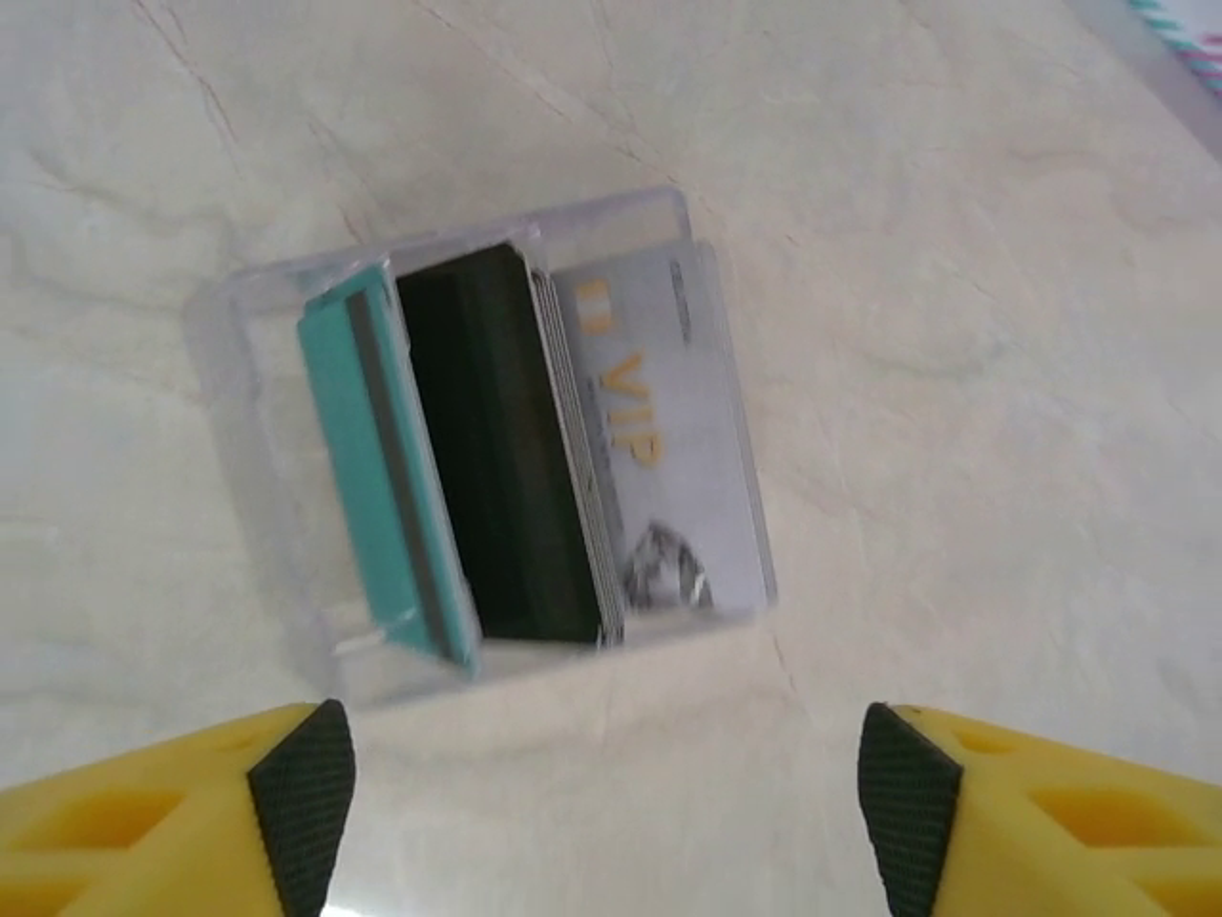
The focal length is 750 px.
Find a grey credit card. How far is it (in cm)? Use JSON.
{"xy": [646, 333], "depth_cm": 17.0}
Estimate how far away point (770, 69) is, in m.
0.238
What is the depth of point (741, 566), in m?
0.175
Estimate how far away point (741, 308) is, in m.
0.243
